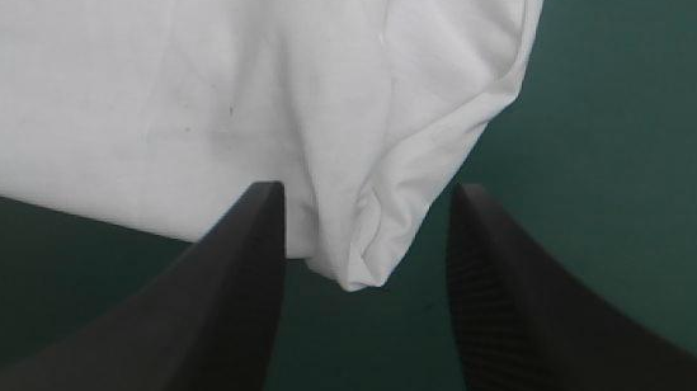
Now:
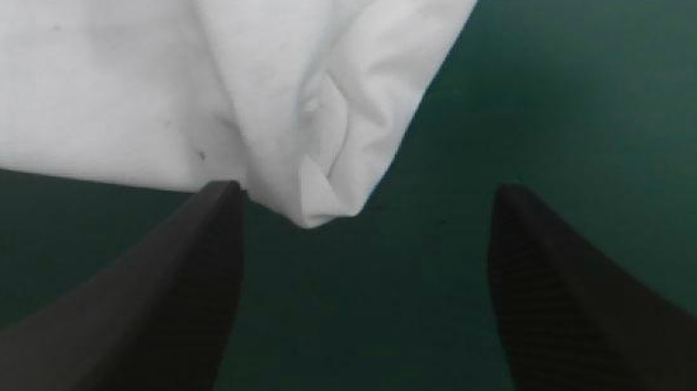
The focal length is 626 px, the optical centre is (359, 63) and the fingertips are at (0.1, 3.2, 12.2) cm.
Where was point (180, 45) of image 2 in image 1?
[279, 151]
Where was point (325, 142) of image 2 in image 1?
[363, 232]
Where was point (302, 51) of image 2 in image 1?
[364, 165]
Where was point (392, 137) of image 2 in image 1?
[409, 234]
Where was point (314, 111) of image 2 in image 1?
[364, 207]
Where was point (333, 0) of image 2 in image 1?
[384, 134]
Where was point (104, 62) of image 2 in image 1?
[220, 158]
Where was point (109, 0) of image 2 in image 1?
[232, 115]
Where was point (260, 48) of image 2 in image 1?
[338, 160]
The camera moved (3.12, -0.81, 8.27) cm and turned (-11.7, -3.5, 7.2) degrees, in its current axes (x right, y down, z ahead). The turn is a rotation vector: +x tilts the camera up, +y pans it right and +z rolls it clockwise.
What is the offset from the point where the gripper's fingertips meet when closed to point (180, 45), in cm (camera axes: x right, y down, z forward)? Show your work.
In image 1: (279, 151)
Lens distortion: small
Without the rotation = (279, 151) rotated by (11.7, 3.5, -7.2) degrees = (322, 30)
Parallax in x = 322 - 180 = 142 px
Pixels from centre = 322 - 359 = -37 px
Depth = (focal length × move right - pixels from centre × move ahead) / parallax = (626 × 3.12 - (-37) × 8.27) / 142 = (1953.12 - (-305.99)) / 142 = 2259.11 / 142 = 15.9 cm
Right of the camera = (x - centre x) × depth / focal length = (180 - 359) × 15.9 / 626 = -4.5 cm
Down from the camera = (y - centre y) × depth / focal length = (45 - 63) × 15.9 / 626 = -0.5 cm
From the fingertips = (right, down, depth) - fingertips = (-4.5, -0.5, 15.9) - (0.1, 3.2, 12.2) = (-4.6, -3.7, 3.7) cm
Between the fingers? no
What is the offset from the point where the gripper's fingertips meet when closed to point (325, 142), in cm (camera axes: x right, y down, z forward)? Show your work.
In image 1: (363, 232)
Lens distortion: small
Without the rotation = (363, 232) rotated by (11.7, 3.5, -7.2) degrees = (413, 97)
Parallax in x = 413 - 325 = 88 px
Pixels from centre = 413 - 359 = 54 px
Depth = (focal length × move right - pixels from centre × move ahead) / parallax = (626 × 3.12 - 54 × 8.27) / 88 = (1953.12 - 446.58) / 88 = 1506.54 / 88 = 17.1 cm
Right of the camera = (x - centre x) × depth / focal length = (325 - 359) × 17.1 / 626 = -0.9 cm
Down from the camera = (y - centre y) × depth / focal length = (142 - 63) × 17.1 / 626 = 2.2 cm
From the fingertips = (right, down, depth) - fingertips = (-0.9, 2.2, 17.1) - (0.1, 3.2, 12.2) = (-1.0, -1.0, 4.9) cm
Between the fingers? no
